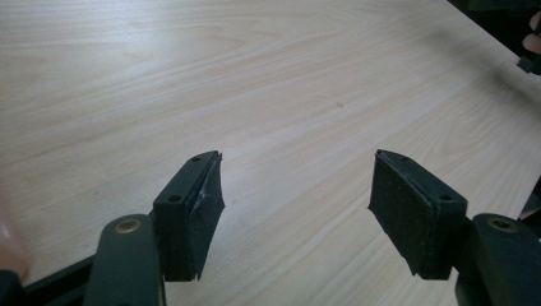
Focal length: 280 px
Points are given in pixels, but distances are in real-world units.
The Euclidean distance from pixel 439,68 to pixel 493,228 measures 31.8cm.
The z-distance from the camera to pixel 350,37 is 29.1cm.
The camera is separated from pixel 444,199 by 7.0cm.
Between pixel 439,68 and pixel 493,228, the object deeper in the scene is pixel 439,68.
The depth of pixel 368,22 exceeds that of pixel 24,15 by 14.9cm.
The straight-line distance between pixel 444,199 and pixel 368,22 is 31.1cm.
The distance separating pixel 350,37 and pixel 98,102 is roughly 24.4cm.
